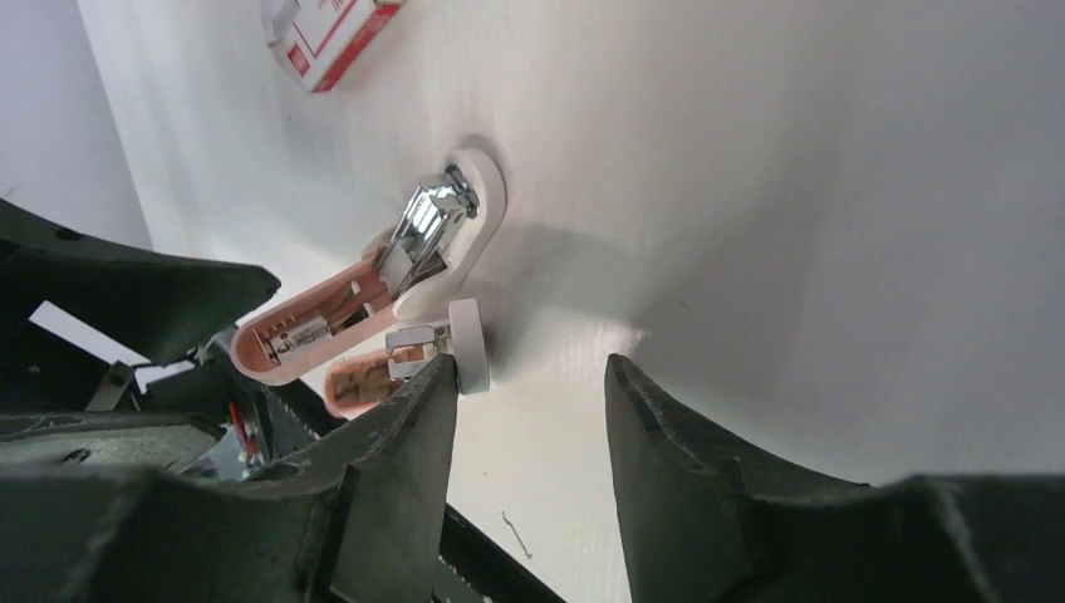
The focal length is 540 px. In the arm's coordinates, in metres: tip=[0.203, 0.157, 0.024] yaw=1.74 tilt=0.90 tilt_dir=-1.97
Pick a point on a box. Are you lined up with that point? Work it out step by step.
Box: at (319, 30)
Spot straight below the gripper: (578, 339)
Gap right in the image ~ -0.115 m
Gap up in the image ~ 0.085 m
Image right, in the arm's axes = (cos(yaw), sin(yaw)) = (cos(1.74), sin(1.74)) = (-0.168, 0.986)
Image up, in the arm's axes = (-sin(yaw), cos(yaw)) = (-0.986, -0.168)
Move = gap right * image right + gap up * image up = -0.115 * (-0.168, 0.986) + 0.085 * (-0.986, -0.168) = (-0.064, -0.128) m
Goal = tip + move = (0.203, 0.157) + (-0.064, -0.128) = (0.139, 0.029) m
Length of the move = sqrt((-0.064)**2 + (-0.128)**2) = 0.143 m
Lined up (within 0.02 m)? 0.143 >= 0.02, so no
